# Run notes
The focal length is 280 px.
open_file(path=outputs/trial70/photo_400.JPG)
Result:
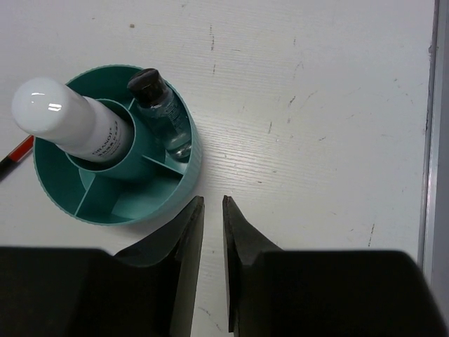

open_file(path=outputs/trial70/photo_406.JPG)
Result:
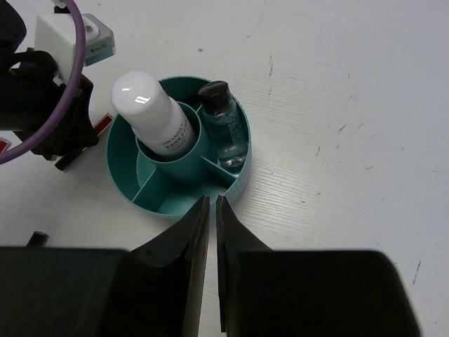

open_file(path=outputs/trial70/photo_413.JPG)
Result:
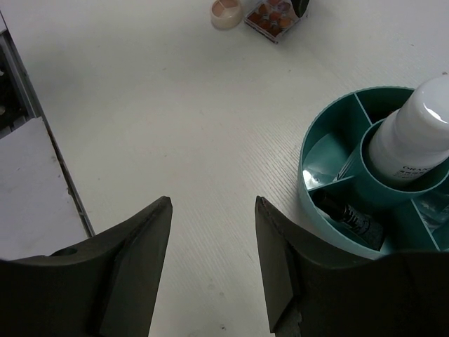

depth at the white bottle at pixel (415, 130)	152 mm
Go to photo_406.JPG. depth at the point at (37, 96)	257 mm
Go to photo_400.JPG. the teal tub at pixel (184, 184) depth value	255 mm
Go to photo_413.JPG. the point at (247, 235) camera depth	322 mm
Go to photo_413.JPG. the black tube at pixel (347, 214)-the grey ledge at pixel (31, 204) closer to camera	the black tube
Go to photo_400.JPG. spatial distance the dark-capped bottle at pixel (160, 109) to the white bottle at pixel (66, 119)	92 mm
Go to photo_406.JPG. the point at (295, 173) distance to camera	345 mm
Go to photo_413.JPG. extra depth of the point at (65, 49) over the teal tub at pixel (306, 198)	241 mm
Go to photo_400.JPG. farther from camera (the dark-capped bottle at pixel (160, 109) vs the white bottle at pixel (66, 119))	the dark-capped bottle
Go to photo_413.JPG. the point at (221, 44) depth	414 mm
